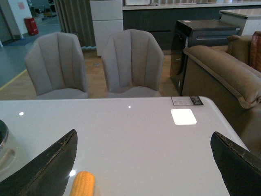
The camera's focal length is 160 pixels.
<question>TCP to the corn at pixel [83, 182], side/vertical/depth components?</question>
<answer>left: 120 mm, then down: 289 mm, then forward: 155 mm</answer>
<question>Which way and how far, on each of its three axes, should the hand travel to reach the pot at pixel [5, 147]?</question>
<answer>left: 303 mm, then down: 216 mm, then forward: 194 mm</answer>
